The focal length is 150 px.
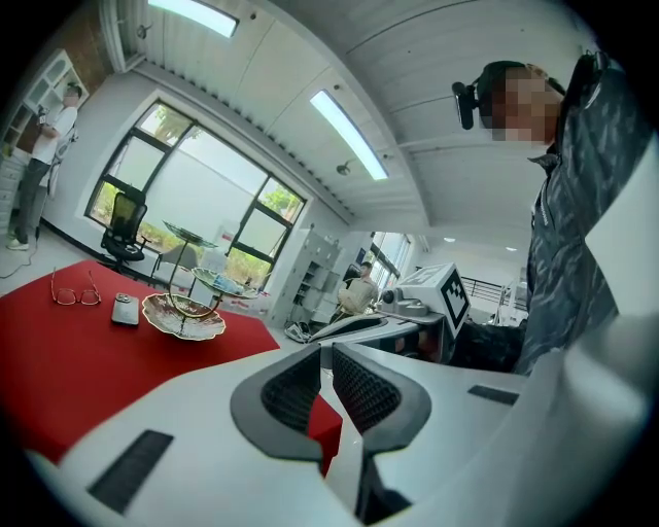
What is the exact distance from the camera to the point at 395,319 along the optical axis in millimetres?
164

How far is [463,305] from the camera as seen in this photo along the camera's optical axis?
149mm

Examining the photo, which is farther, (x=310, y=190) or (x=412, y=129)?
(x=310, y=190)

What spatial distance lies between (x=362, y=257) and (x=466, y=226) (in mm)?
2846

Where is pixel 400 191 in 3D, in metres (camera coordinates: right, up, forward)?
(1.212, 1.241, 2.357)

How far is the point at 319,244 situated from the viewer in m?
2.91

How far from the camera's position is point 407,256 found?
5.63 m

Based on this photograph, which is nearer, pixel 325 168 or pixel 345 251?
pixel 325 168

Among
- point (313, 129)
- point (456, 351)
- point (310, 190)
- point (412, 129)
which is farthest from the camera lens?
point (310, 190)

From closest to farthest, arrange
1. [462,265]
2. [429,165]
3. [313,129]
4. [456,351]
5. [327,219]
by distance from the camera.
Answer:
[456,351], [429,165], [313,129], [327,219], [462,265]

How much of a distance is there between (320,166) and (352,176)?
0.61 m

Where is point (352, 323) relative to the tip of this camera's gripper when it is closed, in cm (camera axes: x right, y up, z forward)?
(2.3, -2.2, 8.1)

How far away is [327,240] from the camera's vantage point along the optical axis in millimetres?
3072

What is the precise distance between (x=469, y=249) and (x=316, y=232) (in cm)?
591.0

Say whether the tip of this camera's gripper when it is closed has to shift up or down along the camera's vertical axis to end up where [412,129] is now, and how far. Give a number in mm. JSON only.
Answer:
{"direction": "up", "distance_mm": 1536}

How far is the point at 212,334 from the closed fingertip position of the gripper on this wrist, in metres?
0.44

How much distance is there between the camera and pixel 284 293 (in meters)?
2.63

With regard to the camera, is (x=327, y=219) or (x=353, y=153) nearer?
(x=353, y=153)

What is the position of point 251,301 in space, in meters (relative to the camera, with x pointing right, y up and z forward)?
(-1.306, -0.615, 2.468)

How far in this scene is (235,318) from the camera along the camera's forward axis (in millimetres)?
622

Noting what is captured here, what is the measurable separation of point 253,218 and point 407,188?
2.77 m

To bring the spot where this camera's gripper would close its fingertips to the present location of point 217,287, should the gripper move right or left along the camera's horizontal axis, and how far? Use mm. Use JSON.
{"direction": "left", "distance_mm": 300}

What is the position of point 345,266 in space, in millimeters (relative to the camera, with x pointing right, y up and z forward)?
(387, -22, 3498)

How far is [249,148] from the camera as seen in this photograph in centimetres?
215.0

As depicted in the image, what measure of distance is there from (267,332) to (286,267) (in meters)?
2.14

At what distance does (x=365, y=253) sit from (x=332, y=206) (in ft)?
6.13

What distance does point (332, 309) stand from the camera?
10.885 ft
